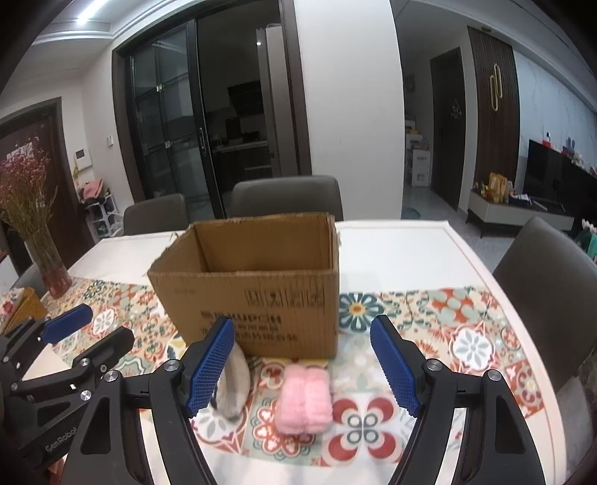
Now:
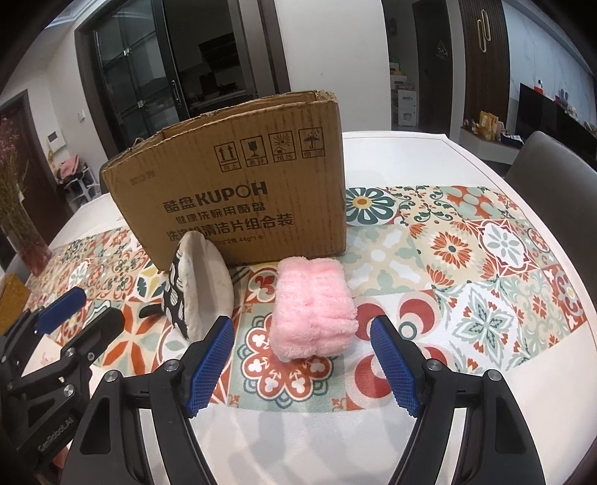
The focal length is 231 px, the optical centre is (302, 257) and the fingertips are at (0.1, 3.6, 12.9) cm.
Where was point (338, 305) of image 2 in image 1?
[321, 406]
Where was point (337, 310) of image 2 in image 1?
[320, 409]
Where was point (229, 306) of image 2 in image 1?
[246, 389]
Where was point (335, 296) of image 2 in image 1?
[319, 400]
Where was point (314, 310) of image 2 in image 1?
[305, 409]
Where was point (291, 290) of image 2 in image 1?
[291, 394]
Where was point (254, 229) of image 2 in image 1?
[269, 339]
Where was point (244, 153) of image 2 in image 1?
[267, 297]
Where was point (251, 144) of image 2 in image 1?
[271, 294]
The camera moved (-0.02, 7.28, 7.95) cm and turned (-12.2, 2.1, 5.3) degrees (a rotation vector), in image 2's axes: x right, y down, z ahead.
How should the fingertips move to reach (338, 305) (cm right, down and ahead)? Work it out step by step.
Match in image 1: (321, 406)
Lens distortion: too large to triangulate
Depth by eye ≈ 14.4 cm
Right of the camera = (x - centre x) · depth / focal length = (338 - 302) · 14.4 / 231 = 2.2 cm
Down from the camera = (y - centre y) · depth / focal length = (305 - 257) · 14.4 / 231 = 3.0 cm
Offset = (right, down, depth) - fingertips = (2.2, 3.0, 14.4) - (0.1, 3.6, 12.9) = (2.1, -0.6, 1.5) cm
Is that point where the fingertips would close? no
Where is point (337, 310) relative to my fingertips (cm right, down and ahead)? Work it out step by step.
Match in image 1: (320, 409)
Lens distortion: too large to triangulate
Depth by eye ≈ 14.2 cm
Right of the camera ≈ 2.2 cm
Down from the camera ≈ 3.4 cm
Offset = (right, down, depth) - fingertips = (2.2, 3.4, 14.2) - (0.1, 3.6, 12.9) = (2.1, -0.2, 1.3) cm
Is that point where the fingertips would close? maybe
